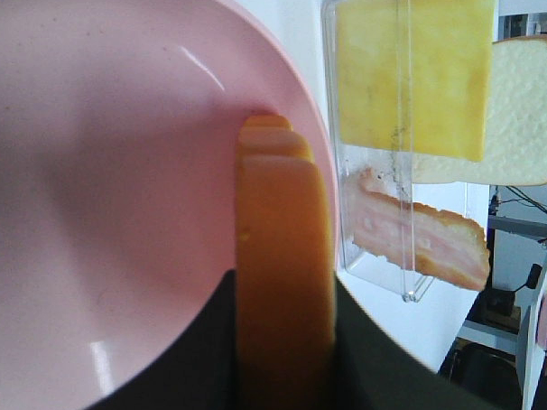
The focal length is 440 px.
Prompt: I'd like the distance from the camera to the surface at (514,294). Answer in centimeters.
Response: approx. 341.8 cm

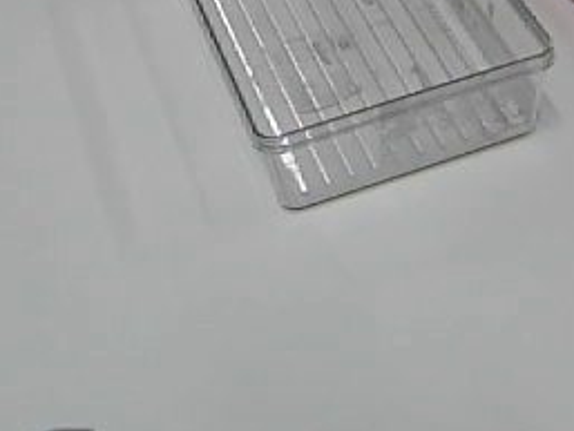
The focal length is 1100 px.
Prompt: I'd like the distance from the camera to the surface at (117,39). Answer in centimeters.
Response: approx. 56.7 cm

